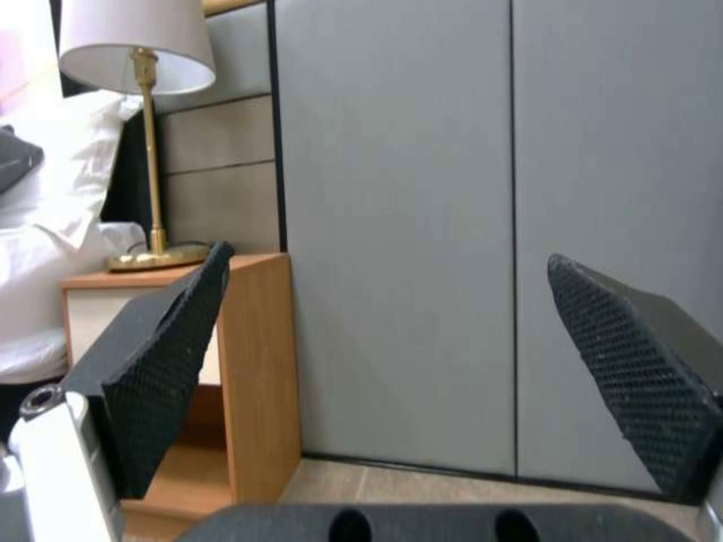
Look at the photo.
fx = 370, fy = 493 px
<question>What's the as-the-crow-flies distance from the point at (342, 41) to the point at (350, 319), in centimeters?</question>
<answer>approx. 49.3 cm</answer>
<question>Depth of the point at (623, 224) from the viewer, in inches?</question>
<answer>approx. 28.6 in</answer>
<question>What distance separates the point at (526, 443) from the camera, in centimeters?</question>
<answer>approx. 82.7 cm</answer>
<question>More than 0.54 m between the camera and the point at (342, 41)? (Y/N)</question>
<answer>Y</answer>
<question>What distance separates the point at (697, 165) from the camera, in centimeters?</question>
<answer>approx. 68.2 cm</answer>
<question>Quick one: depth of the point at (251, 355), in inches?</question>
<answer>approx. 29.9 in</answer>
